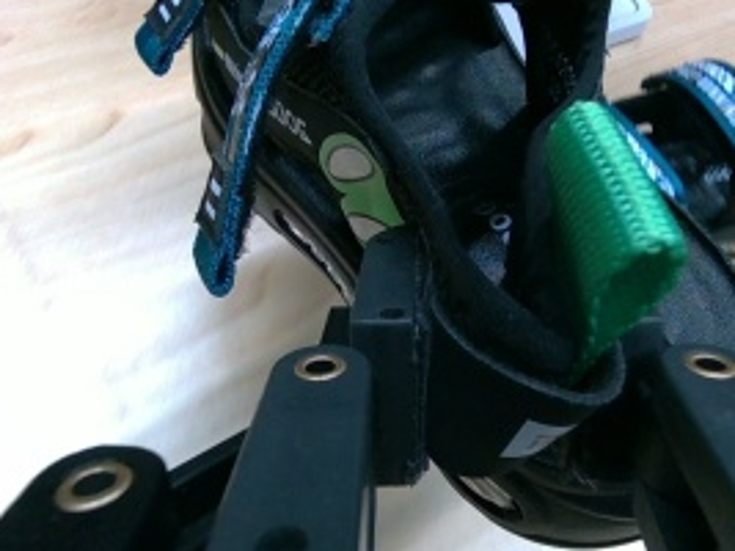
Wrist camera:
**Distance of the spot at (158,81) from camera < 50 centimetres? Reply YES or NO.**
YES

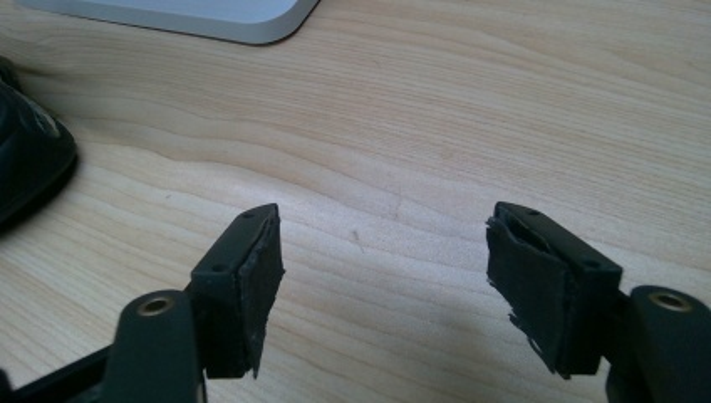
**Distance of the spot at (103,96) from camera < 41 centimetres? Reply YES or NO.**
YES

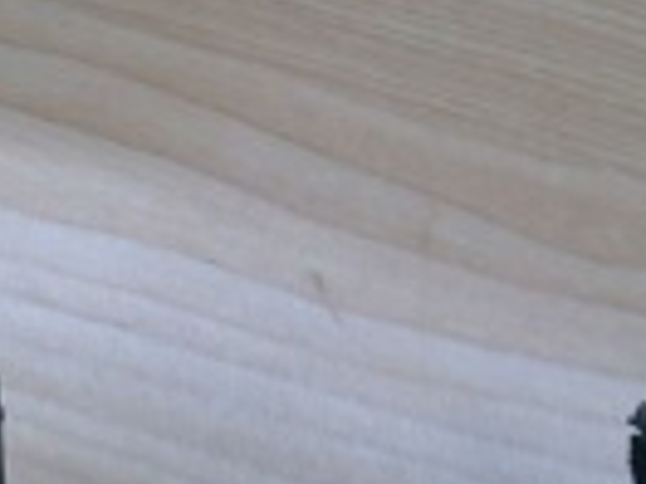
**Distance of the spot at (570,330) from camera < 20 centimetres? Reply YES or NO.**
YES

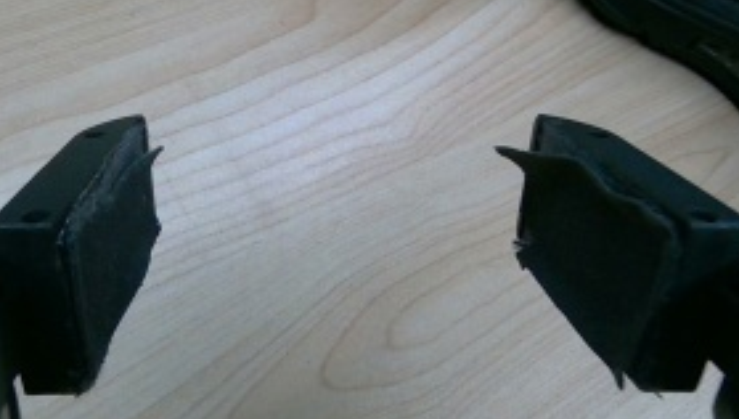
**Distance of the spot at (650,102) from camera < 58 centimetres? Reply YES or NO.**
YES

